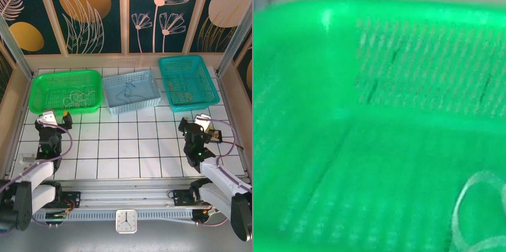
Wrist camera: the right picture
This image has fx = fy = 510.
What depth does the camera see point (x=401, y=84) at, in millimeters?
407 mm, roughly.
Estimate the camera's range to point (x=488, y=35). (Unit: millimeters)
Looks like 377 mm.
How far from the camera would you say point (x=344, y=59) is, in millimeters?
403 mm from the camera.
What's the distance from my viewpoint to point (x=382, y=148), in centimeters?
Roughly 38.9 cm.
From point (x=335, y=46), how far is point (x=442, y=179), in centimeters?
The distance is about 13.1 cm.
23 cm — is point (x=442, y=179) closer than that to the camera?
No.
